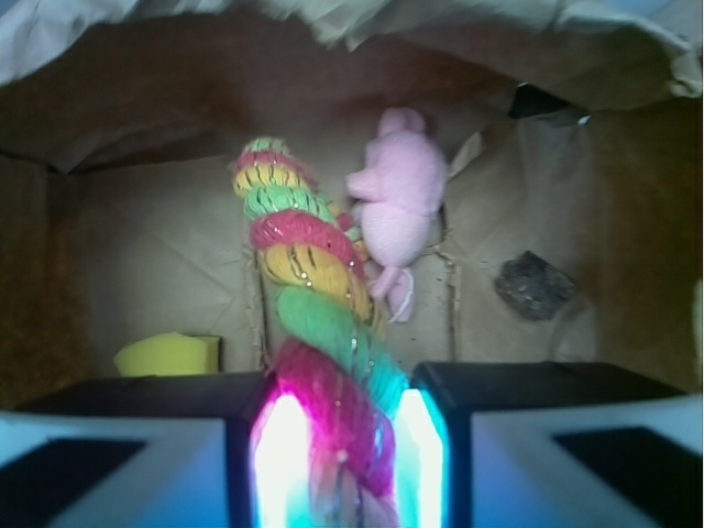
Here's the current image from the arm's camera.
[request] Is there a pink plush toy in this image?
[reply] Yes.
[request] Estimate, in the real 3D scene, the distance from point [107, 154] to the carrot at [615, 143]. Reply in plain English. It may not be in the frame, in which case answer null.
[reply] null
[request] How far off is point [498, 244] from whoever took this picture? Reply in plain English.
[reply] It's 196 mm away.
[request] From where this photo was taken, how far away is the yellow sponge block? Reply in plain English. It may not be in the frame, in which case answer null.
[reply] About 179 mm.
